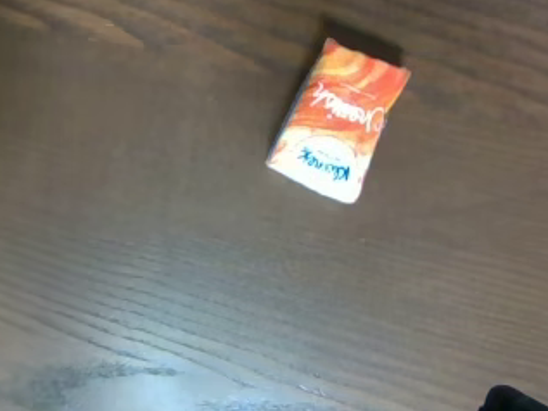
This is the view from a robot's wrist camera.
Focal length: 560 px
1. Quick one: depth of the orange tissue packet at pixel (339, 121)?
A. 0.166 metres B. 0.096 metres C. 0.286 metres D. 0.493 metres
C.
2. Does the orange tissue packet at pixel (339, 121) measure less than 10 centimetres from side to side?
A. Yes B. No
A.
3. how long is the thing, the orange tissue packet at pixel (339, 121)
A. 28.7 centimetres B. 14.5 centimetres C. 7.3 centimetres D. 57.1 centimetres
C.
